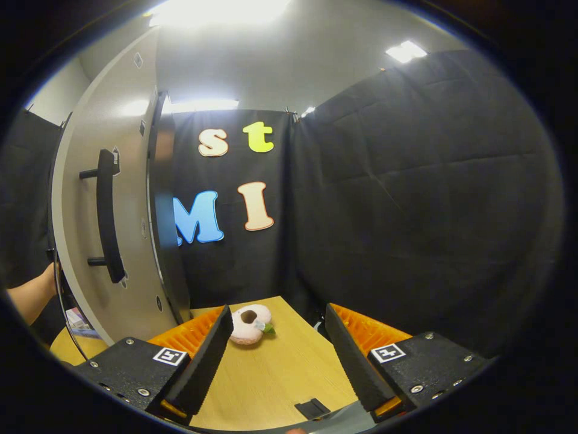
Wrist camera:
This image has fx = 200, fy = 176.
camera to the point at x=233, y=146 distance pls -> About 110.5 cm from the camera.
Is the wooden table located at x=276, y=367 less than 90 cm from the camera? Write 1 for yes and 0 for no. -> 1
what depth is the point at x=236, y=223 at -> It's roughly 102.8 cm from the lens.
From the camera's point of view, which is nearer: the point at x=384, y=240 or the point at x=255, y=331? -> That would be the point at x=255, y=331.
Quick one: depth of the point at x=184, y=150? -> The point at x=184, y=150 sits about 98.5 cm away.
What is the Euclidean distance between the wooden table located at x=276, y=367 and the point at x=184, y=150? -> 127.1 cm
